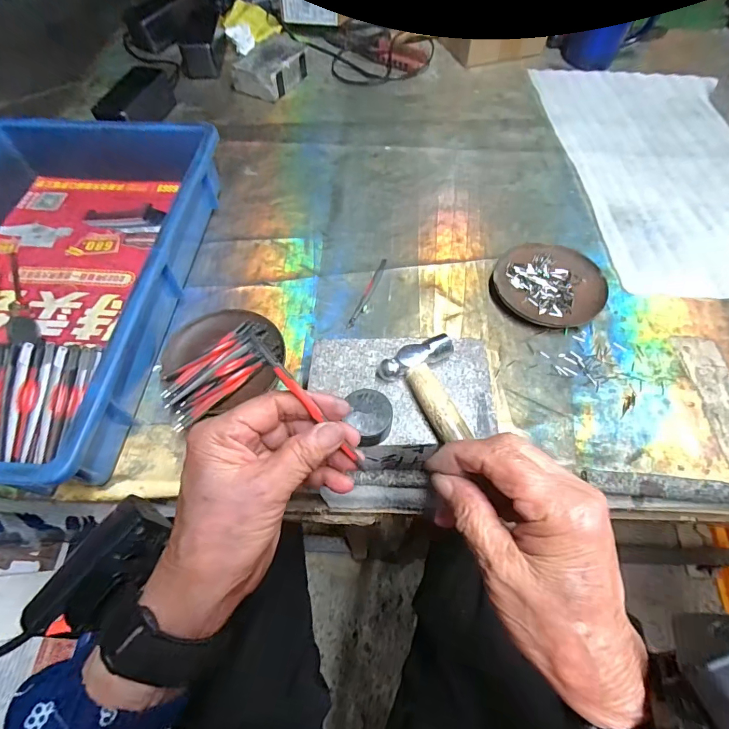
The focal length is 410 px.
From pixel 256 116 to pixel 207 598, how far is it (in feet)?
2.194

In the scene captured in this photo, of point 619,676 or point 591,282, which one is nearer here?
point 619,676

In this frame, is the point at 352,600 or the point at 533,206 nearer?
the point at 533,206

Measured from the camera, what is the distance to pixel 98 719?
175 mm

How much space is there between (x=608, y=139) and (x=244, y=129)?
0.533 m

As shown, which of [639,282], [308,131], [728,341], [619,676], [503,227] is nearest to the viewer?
[619,676]

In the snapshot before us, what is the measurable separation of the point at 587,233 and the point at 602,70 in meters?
0.397

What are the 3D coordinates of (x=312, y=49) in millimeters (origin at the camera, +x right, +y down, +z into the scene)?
(-90, -544, 706)

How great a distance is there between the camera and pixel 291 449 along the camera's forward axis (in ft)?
0.720

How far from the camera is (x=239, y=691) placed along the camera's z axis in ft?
1.036

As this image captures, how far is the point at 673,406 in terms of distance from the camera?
0.378 meters

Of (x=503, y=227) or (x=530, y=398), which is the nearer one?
(x=530, y=398)

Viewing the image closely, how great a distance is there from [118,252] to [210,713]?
460 millimetres

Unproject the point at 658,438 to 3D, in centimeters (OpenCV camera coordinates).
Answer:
(26.1, 6.6, 36.3)

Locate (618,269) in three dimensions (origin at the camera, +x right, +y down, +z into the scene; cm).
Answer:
(29.1, -10.9, 46.8)

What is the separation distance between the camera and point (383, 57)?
700 mm

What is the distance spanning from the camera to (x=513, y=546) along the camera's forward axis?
184 millimetres

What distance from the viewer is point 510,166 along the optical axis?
22.35 inches

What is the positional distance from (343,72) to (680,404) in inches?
27.77

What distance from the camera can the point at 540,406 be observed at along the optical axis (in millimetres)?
380

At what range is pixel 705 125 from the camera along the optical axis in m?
0.606

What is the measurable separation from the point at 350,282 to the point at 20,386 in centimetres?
31.2

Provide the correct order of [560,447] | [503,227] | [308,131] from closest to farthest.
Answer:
[560,447], [503,227], [308,131]
